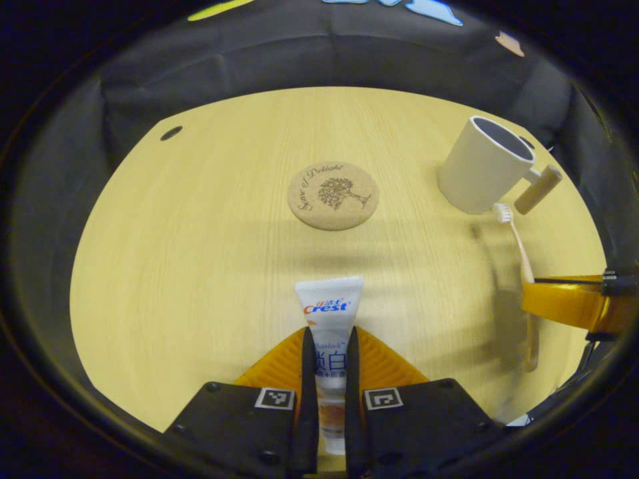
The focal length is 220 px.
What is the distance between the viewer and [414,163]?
0.241 m

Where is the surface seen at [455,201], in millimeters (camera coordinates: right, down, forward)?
(156, -51, 207)

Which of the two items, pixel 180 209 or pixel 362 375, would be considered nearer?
pixel 362 375

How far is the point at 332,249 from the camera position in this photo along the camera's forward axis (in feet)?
0.639

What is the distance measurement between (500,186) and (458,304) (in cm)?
14.1

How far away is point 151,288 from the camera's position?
178mm

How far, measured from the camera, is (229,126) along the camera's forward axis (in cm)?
29.5

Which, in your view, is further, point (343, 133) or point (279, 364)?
point (343, 133)

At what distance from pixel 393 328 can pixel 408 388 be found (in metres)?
0.106

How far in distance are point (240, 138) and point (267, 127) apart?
0.151ft

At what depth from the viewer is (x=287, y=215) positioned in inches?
8.38

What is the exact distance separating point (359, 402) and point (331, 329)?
0.059m

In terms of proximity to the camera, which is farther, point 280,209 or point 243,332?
point 280,209

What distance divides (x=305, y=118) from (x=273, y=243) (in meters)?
0.244

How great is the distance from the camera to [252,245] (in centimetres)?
19.9

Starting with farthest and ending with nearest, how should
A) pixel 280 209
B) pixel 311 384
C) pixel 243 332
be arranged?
1. pixel 280 209
2. pixel 243 332
3. pixel 311 384

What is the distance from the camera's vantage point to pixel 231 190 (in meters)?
0.231

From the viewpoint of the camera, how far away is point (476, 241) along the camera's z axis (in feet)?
0.628

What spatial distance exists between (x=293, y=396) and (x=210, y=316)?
142 millimetres

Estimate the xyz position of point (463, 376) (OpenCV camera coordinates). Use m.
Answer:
(0.137, 0.150, 0.128)

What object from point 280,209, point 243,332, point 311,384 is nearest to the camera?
point 311,384

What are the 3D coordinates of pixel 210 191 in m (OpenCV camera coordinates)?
(-0.136, -0.068, 0.233)

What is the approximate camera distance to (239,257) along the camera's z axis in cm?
19.4
